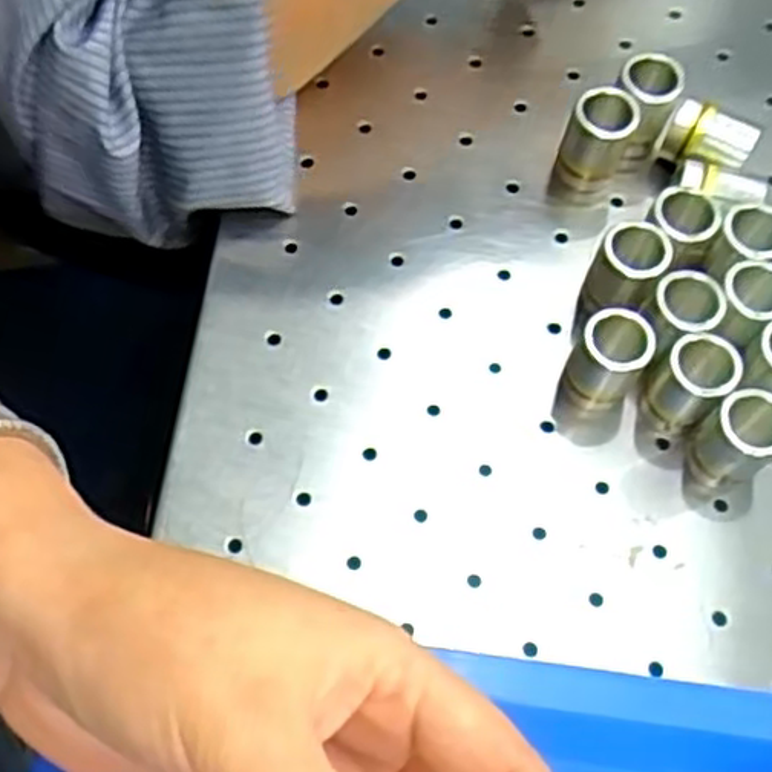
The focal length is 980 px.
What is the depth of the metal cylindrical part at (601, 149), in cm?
36.2
